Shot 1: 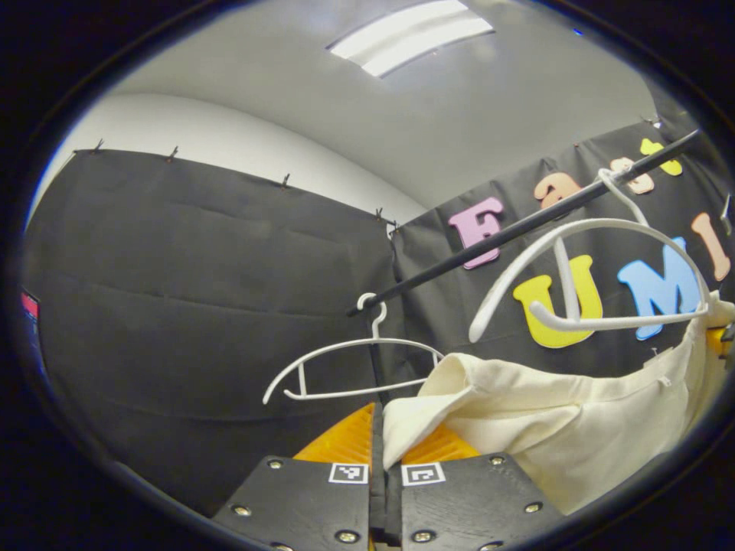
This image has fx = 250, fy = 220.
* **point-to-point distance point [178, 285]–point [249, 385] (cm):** 40.4
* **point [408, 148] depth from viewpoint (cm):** 204.7
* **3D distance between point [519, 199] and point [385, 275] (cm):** 76.1
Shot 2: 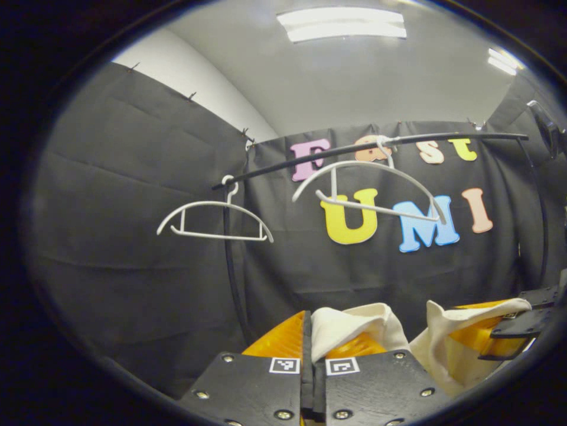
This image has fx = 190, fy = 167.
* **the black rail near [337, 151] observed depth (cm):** 39.6
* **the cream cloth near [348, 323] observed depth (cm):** 9.5
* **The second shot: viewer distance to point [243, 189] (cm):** 121.5
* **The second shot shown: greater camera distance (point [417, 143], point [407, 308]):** point [417, 143]
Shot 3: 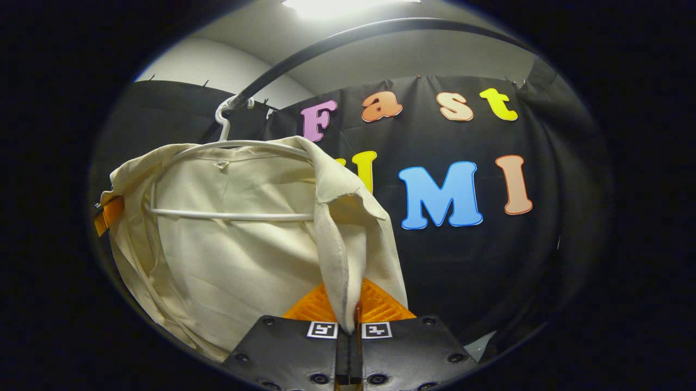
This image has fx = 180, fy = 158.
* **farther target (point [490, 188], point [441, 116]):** point [441, 116]
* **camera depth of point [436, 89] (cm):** 67.8
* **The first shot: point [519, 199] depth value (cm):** 86.7
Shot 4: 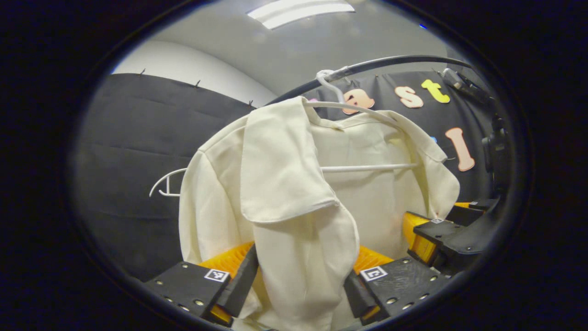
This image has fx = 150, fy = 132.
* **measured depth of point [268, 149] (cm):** 12.7
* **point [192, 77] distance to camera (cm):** 100.3
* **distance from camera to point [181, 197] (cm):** 12.8
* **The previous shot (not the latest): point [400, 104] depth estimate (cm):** 75.5
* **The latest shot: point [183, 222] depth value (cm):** 11.8
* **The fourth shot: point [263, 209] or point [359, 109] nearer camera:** point [263, 209]
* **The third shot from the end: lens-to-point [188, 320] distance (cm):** 65.3
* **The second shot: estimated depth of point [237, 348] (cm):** 76.1
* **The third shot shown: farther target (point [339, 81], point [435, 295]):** point [339, 81]
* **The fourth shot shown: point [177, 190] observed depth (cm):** 62.5
